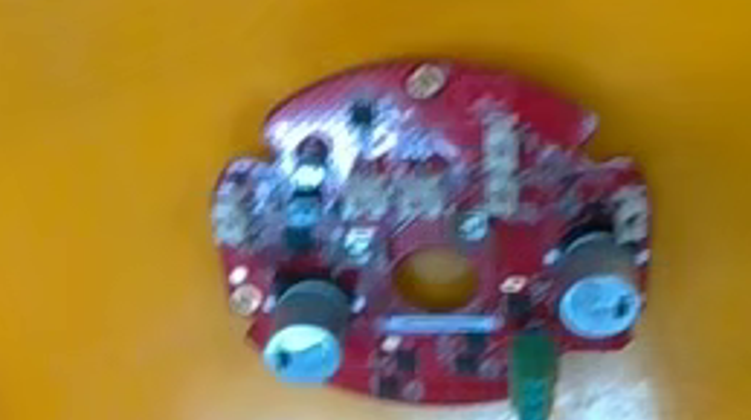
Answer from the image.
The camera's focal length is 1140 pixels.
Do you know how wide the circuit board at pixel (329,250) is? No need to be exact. Maybe 9 cm.
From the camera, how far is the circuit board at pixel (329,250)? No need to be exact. Somewhere near 24 cm.
